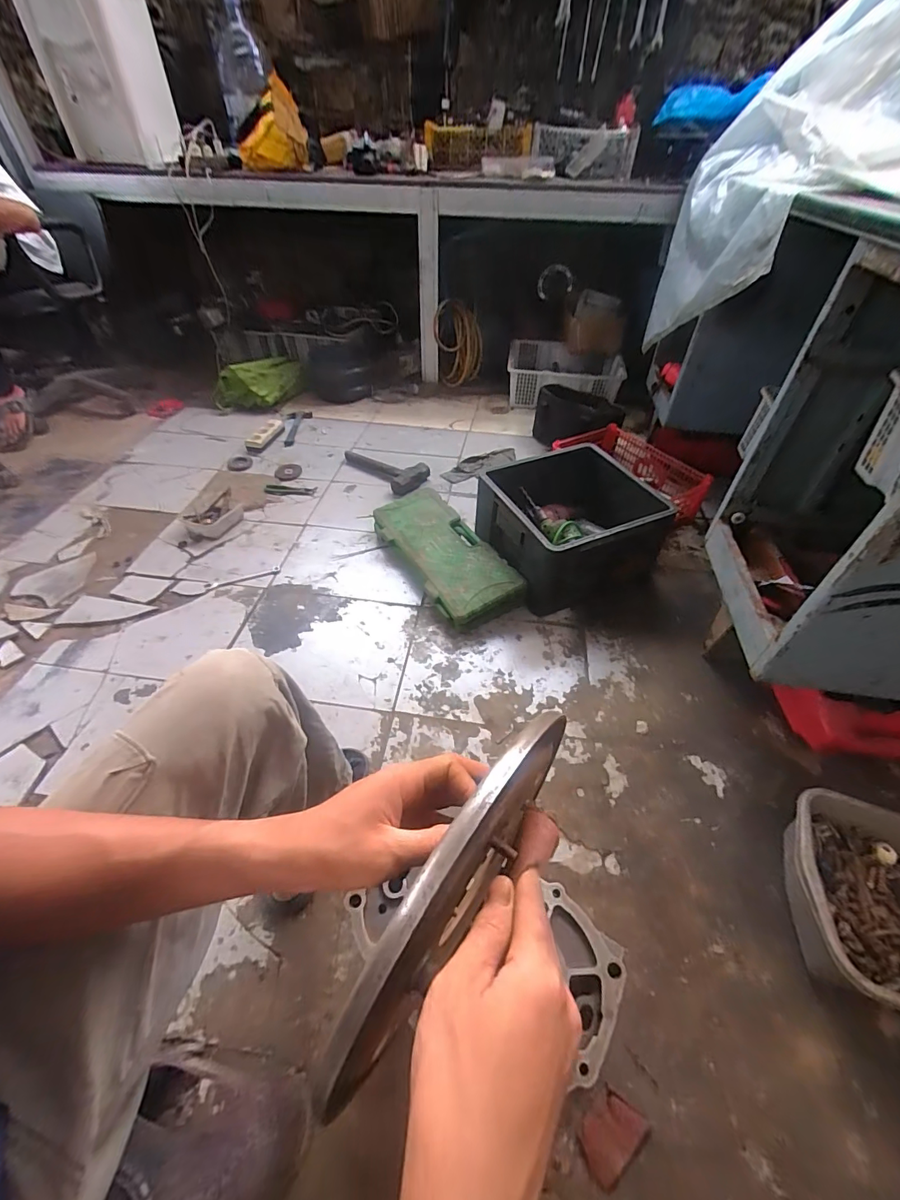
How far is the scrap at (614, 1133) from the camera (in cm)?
53.7
